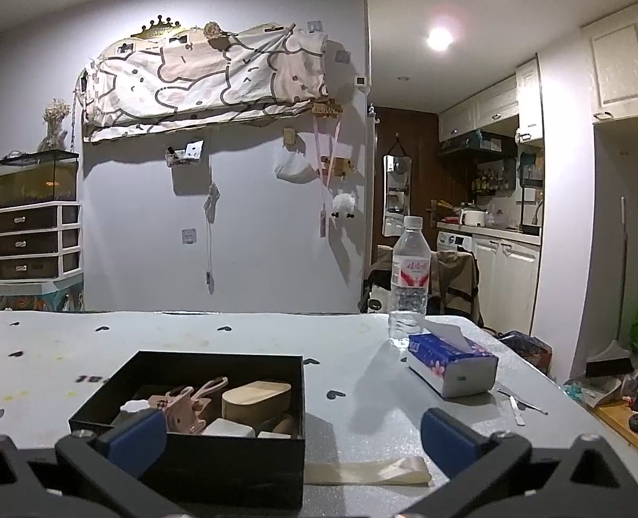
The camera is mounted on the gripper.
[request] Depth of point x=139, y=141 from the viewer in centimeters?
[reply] 138 centimeters
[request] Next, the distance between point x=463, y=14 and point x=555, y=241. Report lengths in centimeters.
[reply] 123 centimeters
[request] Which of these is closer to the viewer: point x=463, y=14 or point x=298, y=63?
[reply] point x=298, y=63
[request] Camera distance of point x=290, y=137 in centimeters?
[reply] 142 centimeters
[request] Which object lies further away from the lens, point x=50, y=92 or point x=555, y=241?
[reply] point x=555, y=241
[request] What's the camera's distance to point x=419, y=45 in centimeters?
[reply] 205 centimeters
